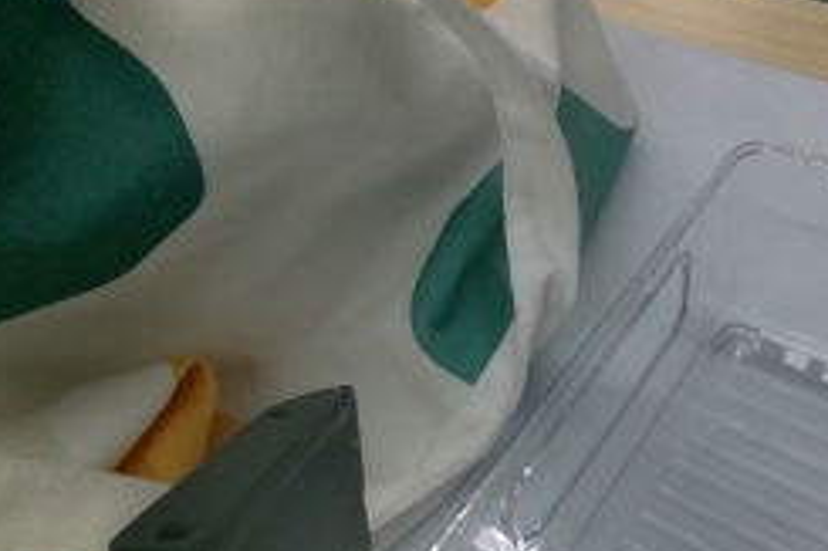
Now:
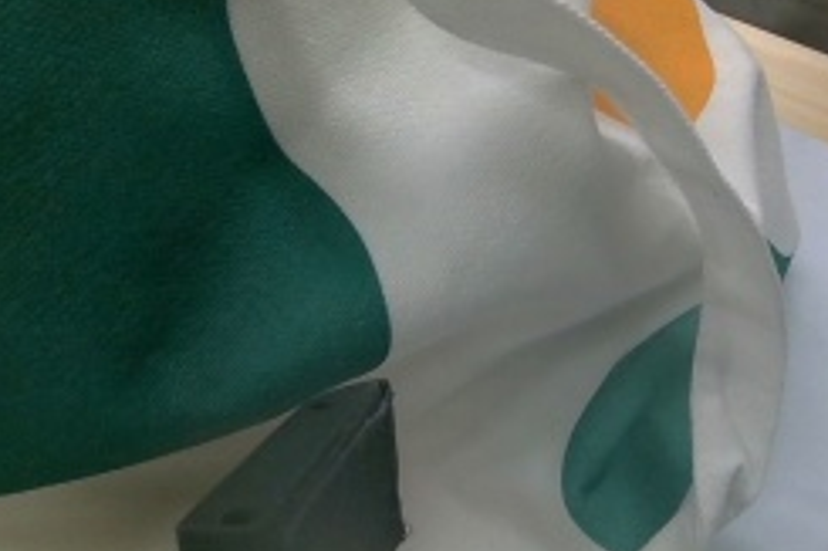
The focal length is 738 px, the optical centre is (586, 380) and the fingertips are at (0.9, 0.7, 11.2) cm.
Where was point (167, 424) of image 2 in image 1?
[12, 253]
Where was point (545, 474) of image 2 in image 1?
[396, 319]
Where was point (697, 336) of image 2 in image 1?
[503, 171]
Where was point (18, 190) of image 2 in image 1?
out of view
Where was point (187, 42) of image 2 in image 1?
out of view
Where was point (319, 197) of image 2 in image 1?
[119, 51]
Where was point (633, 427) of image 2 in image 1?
[469, 266]
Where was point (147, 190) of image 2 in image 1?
out of view
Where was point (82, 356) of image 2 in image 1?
out of view
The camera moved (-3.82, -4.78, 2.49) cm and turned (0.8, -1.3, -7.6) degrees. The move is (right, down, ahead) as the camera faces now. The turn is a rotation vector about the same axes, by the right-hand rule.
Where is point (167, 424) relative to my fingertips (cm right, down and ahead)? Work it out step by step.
In image 1: (12, 253)
Lens distortion: small
With the camera's turn undone = (12, 253) rotated by (-0.8, 1.3, 7.6) degrees = (61, 193)
Disparity in y = 193 - 424 = -231 px
Pixels from centre = 193 - 380 = -187 px
Depth = (focal length * move down - pixels from centre * move ahead) / disparity = (738 * (-4.78) - (-187) * 2.49) / (-231) = (-3527.64 - (-465.63)) / (-231) = -3062.01 / (-231) = 13.3 cm
Right of the camera = (x - centre x) * depth / focal length = (167 - 586) * 13.3 / 738 = -7.6 cm
Down from the camera = (y - centre y) * depth / focal length = (424 - 380) * 13.3 / 738 = 0.8 cm
Offset = (right, down, depth) - fingertips = (-7.6, 0.8, 13.3) - (0.9, 0.7, 11.2) = (-8.5, 0.1, 2.1) cm
Is that point where the fingertips would close? no
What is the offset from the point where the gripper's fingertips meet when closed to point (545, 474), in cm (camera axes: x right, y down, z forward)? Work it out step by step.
In image 1: (396, 319)
Lens distortion: small
With the camera's turn undone = (396, 319) rotated by (-0.8, 1.3, 7.6) degrees = (423, 306)
Disparity in y = 306 - 474 = -168 px
Pixels from centre = 306 - 380 = -74 px
Depth = (focal length * move down - pixels from centre * move ahead) / disparity = (738 * (-4.78) - (-74) * 2.49) / (-168) = (-3527.64 - (-184.26)) / (-168) = -3343.38 / (-168) = 19.9 cm
Right of the camera = (x - centre x) * depth / focal length = (545 - 586) * 19.9 / 738 = -1.1 cm
Down from the camera = (y - centre y) * depth / focal length = (474 - 380) * 19.9 / 738 = 2.5 cm
Offset = (right, down, depth) - fingertips = (-1.1, 2.5, 19.9) - (0.9, 0.7, 11.2) = (-2.0, 1.8, 8.7) cm
Is that point where the fingertips would close? no
